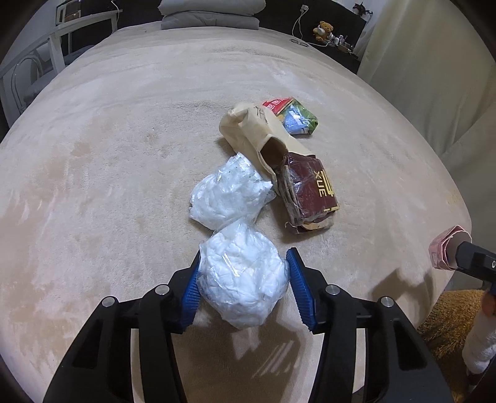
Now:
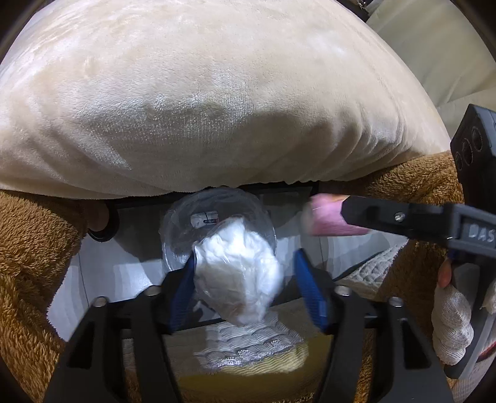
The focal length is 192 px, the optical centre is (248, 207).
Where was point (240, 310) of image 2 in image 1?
moved
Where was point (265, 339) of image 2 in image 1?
out of view
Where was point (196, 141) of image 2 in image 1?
out of view
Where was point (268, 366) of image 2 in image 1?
out of view
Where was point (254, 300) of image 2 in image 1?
moved
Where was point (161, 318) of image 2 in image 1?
on the gripper
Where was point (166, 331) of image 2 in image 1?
on the gripper
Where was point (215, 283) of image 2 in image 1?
moved
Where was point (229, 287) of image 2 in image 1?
moved
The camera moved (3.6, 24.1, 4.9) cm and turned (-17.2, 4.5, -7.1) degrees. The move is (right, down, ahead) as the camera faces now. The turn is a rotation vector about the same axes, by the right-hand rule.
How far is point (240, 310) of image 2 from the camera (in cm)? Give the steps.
Match in image 1: it moved, so can't triangulate
Depth ≈ 8.2 cm
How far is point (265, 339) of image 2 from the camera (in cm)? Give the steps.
Match in image 1: out of view, so can't triangulate
Depth ≈ 28.6 cm
